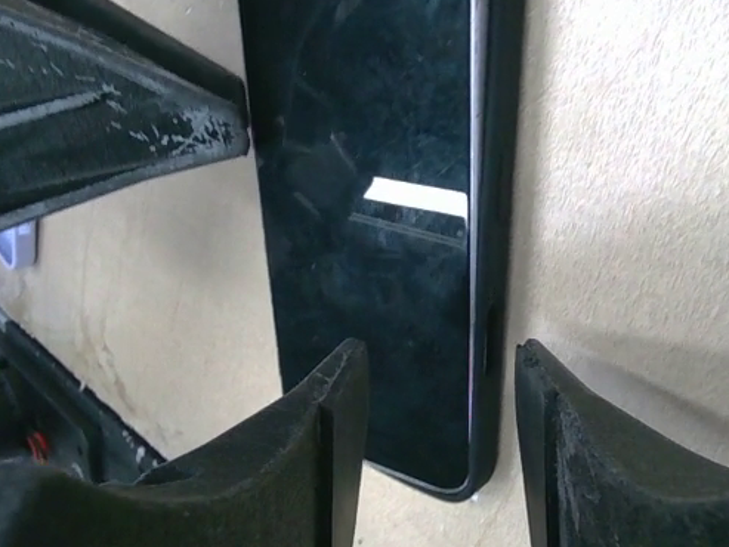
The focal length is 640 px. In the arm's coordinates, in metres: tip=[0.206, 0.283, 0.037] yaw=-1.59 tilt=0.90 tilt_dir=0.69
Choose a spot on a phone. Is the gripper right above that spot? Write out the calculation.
Phone: at (382, 6)
Spot straight below the gripper: (486, 333)
Offset right in the image ≈ -0.026 m
Offset up in the image ≈ 0.079 m
Image right, in the arm's axes = (cos(yaw), sin(yaw)) = (cos(-1.59), sin(-1.59)) = (-0.019, -1.000)
Image up, in the arm's axes = (-sin(yaw), cos(yaw)) = (1.000, -0.019)
Move = offset right · image right + offset up · image up = -0.026 · (-0.019, -1.000) + 0.079 · (1.000, -0.019) = (0.079, 0.024) m
New position = tip + move = (0.206, 0.283) + (0.079, 0.024) = (0.285, 0.307) m
Length of the move = √(0.079² + 0.024²) = 0.083 m
Lined up (within 0.02 m)? 0.083 ≥ 0.02, so no
